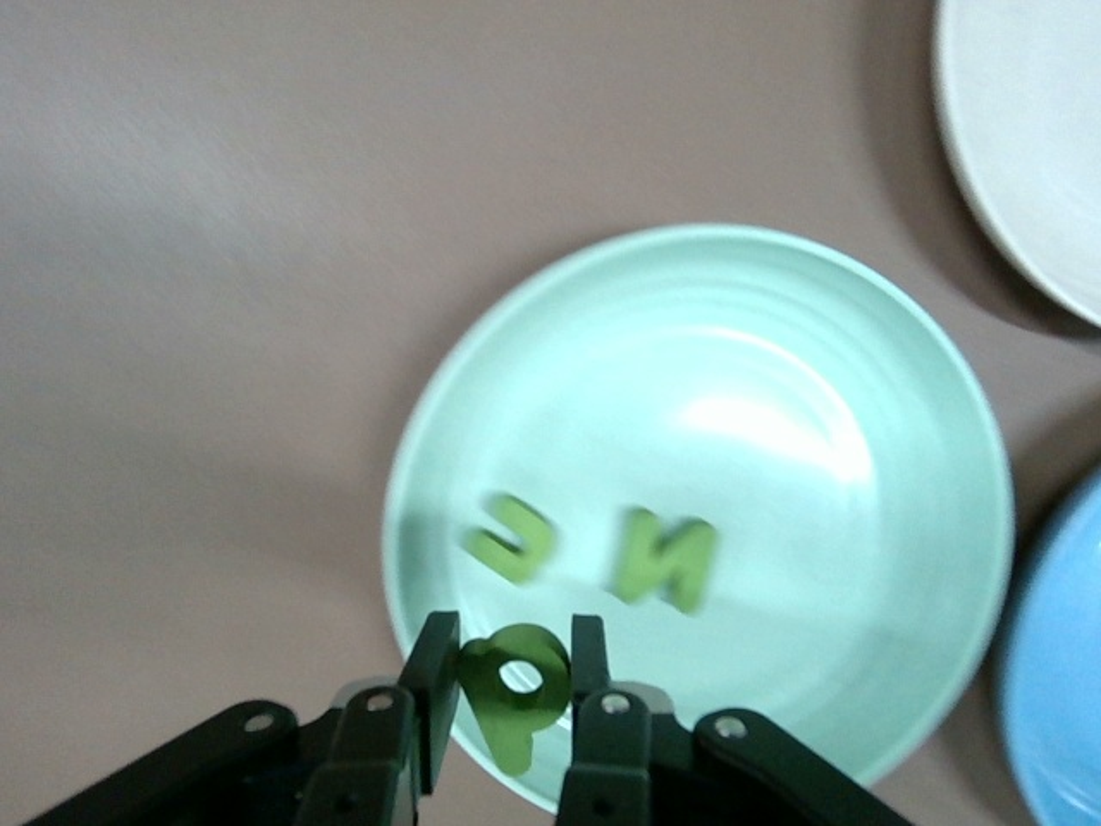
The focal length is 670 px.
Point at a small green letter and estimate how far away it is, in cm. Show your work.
Location: (675, 560)
Edges: (622, 553), (708, 569)
Size in the image = sqrt((708 - 622)**2 + (569 - 553)**2) = 87 px
Physical size ~ 2.9 cm
Distance from the camera = focal length * physical size / size in the image = 670 * 2.9 / 87 = 22.3 cm
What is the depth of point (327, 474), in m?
0.22
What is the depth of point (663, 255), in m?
0.20
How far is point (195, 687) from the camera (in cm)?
22.9
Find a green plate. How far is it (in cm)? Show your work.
Location: (728, 379)
Edges: (423, 394), (1009, 560)
Size in the image = sqrt((1009 - 423)**2 + (560 - 394)**2) = 609 px
Physical size ~ 19.5 cm
Distance from the camera = focal length * physical size / size in the image = 670 * 19.5 / 609 = 21.5 cm
